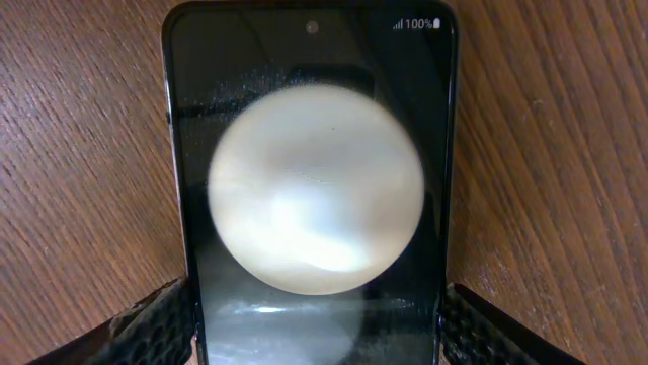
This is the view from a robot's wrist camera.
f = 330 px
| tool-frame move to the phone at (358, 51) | 0.9 centimetres right, then 6.6 centimetres up, then 1.6 centimetres forward |
